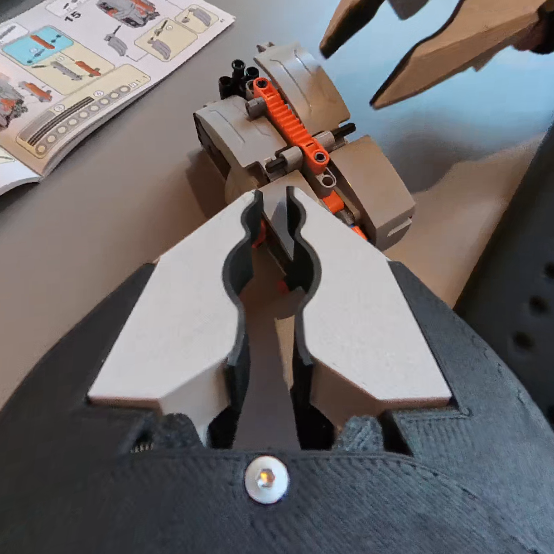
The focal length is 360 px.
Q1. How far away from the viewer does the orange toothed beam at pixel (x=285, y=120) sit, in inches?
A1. 6.2 inches

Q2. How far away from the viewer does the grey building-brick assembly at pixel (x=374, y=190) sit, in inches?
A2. 6.3 inches

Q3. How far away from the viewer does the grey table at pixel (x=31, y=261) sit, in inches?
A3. 7.8 inches

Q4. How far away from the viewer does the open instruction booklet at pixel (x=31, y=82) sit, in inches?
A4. 8.7 inches

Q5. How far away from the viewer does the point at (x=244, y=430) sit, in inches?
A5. 7.1 inches

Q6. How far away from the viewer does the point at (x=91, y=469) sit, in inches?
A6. 2.4 inches

